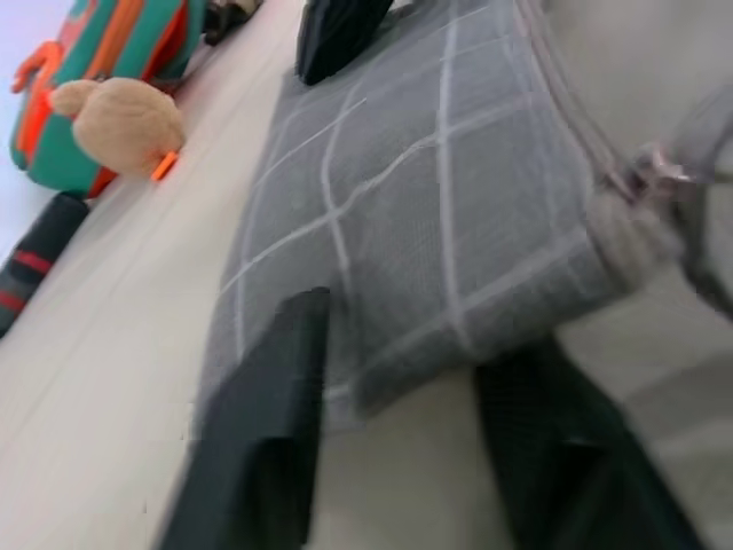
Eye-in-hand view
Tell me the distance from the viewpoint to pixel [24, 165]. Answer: 47.1 centimeters
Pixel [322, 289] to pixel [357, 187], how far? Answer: 3.9 centimeters
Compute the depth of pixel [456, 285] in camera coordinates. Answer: 7.4 centimeters
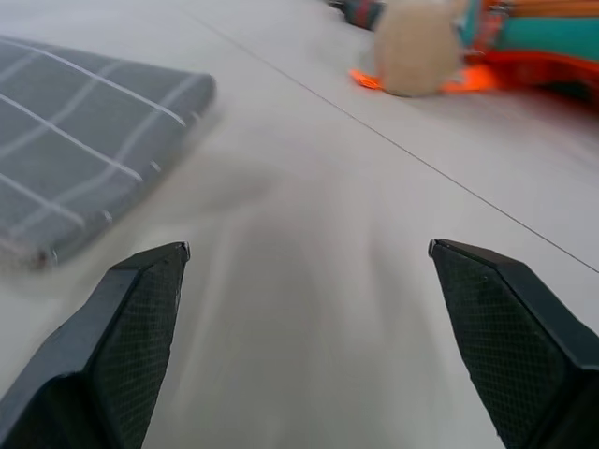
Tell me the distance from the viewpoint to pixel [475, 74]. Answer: 30.9 centimeters
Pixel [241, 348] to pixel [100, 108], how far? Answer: 13.1 centimeters
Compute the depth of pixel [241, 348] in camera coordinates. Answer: 12.4 centimeters
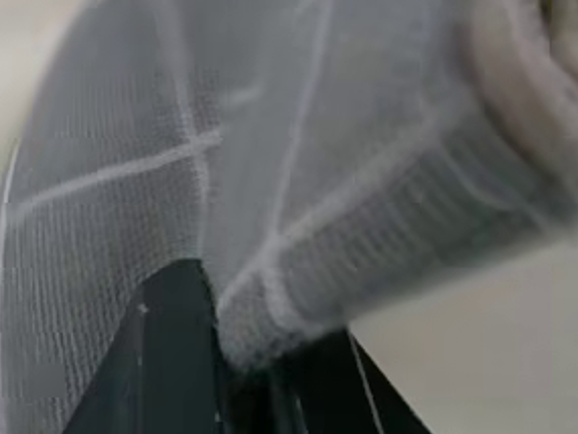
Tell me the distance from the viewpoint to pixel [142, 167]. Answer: 12.1 centimeters
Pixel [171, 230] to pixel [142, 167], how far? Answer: 1.3 centimeters
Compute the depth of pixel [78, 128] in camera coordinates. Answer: 13.3 centimeters
